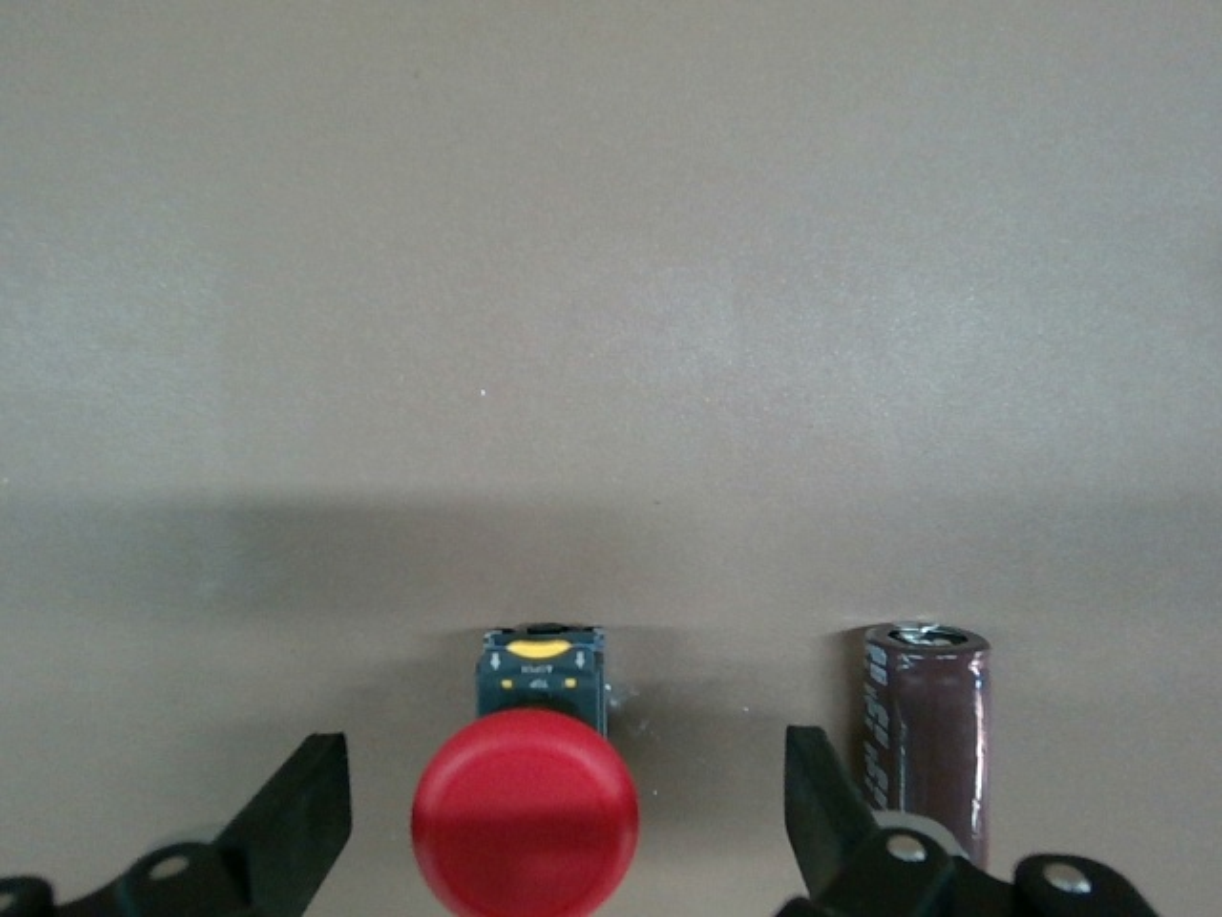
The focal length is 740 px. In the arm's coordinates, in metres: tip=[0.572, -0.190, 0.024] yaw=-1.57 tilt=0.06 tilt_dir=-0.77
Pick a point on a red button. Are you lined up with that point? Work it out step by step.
Red button: at (526, 812)
Going straight down, the gripper lands at: (570, 746)
Error right in the picture: about -0.006 m
Error up in the picture: about 0.007 m (measured parallel to the ground, though from here the point appears below the landing spot)
Picture right, in the arm's axes = (cos(yaw), sin(yaw)) = (cos(-1.57), sin(-1.57)) = (0.001, -1.000)
Picture up, in the arm's axes = (-sin(yaw), cos(yaw)) = (1.000, 0.001)
Move = error right * picture right + error up * picture up = -0.006 * (0.001, -1.000) + 0.007 * (1.000, 0.001) = (0.007, 0.006) m
New position = tip + move = (0.572, -0.190) + (0.007, 0.006) = (0.579, -0.184) m
Length of the move = sqrt(0.007^2 + 0.006^2) = 0.009 m
Lined up (within 0.02 m)? 0.009 < 0.02, so yes
